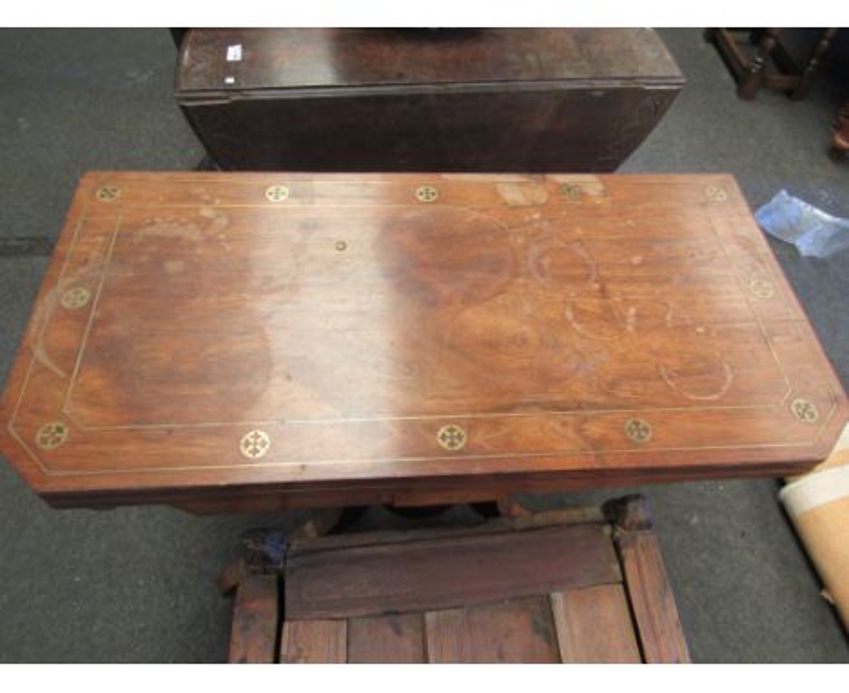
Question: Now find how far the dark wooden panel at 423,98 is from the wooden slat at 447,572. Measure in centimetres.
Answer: approx. 72.5 centimetres

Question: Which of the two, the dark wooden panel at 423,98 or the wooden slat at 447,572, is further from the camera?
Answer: the dark wooden panel

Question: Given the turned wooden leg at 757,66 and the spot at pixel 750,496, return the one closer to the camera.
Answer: the spot at pixel 750,496

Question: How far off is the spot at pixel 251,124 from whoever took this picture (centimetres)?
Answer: approx. 114.7 centimetres

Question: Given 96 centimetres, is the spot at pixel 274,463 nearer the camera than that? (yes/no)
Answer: yes

